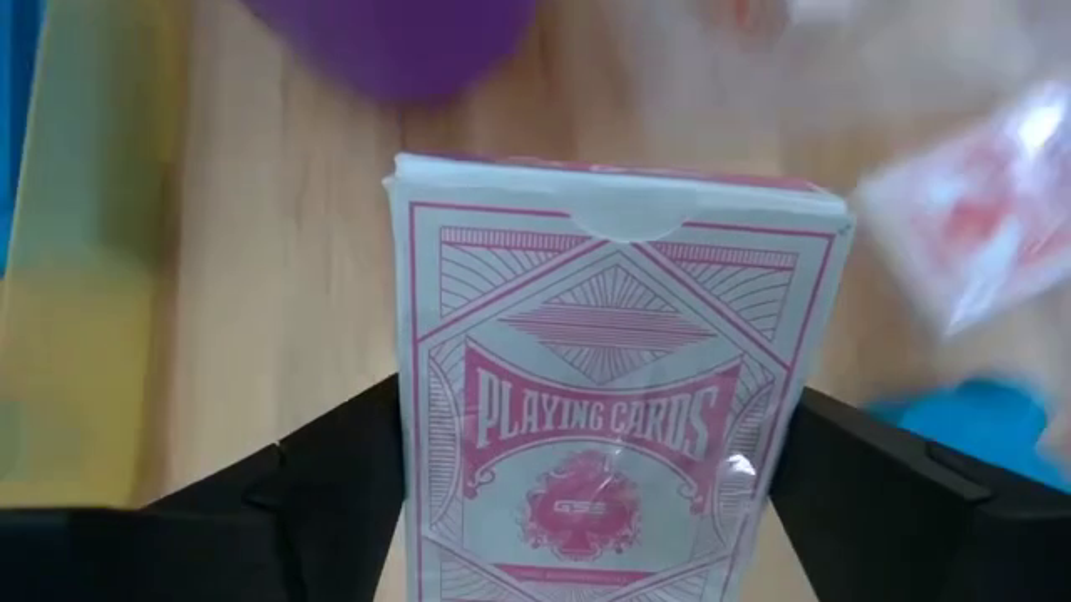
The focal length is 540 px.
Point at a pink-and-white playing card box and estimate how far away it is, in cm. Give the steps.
Position in the image: (611, 393)
Edge pixels: (400, 377), (804, 377)
Size in the image = 804 - 400 = 404 px
Real size: about 6.7 cm
Distance = focal length * real size / size in the image = 540 * 6.7 / 404 = 9.0 cm
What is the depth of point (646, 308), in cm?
8.5
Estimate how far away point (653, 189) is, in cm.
7.8
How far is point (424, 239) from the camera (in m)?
0.081
